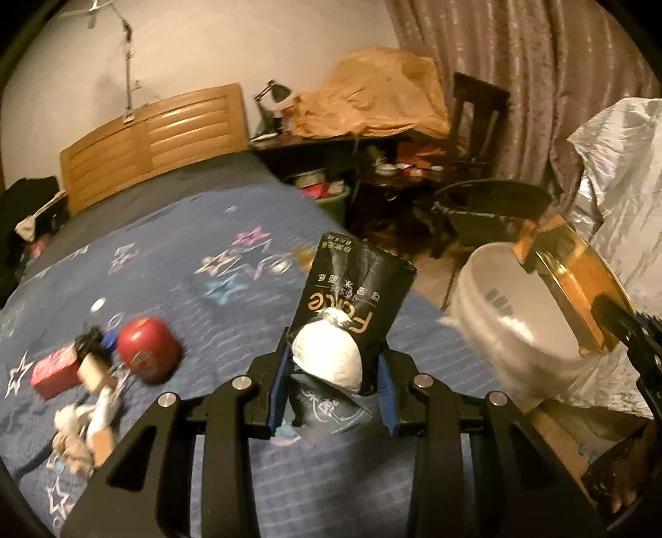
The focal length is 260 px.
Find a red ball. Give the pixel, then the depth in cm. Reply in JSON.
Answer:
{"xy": [147, 350], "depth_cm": 20.9}

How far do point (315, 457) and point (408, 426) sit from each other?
0.477ft

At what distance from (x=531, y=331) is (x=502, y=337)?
0.858 feet

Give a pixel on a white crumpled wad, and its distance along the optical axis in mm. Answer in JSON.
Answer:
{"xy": [327, 356], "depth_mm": 86}

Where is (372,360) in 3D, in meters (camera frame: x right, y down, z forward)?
(0.014, 0.033, 0.091)

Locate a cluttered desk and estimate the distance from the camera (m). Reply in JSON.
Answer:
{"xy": [372, 137], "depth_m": 1.198}

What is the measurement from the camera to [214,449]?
4.5 cm

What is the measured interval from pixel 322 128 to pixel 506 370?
1.406m

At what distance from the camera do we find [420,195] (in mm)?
1353

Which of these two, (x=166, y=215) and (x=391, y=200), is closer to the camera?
(x=166, y=215)

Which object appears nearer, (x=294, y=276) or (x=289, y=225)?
(x=294, y=276)

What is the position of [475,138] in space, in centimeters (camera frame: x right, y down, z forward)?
(69.2, -66.6, 97.5)

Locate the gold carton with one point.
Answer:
(575, 282)

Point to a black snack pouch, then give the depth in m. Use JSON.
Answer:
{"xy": [356, 298], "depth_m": 0.096}

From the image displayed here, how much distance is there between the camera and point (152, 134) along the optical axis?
3.903 feet

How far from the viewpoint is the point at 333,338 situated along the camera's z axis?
89 mm

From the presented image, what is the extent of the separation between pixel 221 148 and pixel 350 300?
1.799 m

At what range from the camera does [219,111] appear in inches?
53.05

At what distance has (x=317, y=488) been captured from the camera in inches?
5.53

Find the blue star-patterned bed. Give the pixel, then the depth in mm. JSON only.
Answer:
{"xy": [207, 269], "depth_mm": 400}

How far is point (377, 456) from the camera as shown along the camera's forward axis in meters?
0.159

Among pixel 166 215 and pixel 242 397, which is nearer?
pixel 242 397

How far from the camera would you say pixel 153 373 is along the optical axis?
21.2 cm
